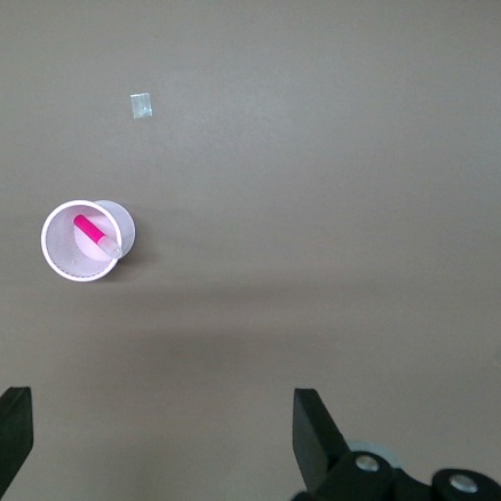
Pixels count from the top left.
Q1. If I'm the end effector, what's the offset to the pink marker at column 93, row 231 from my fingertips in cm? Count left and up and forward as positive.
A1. [11, 3, 36]

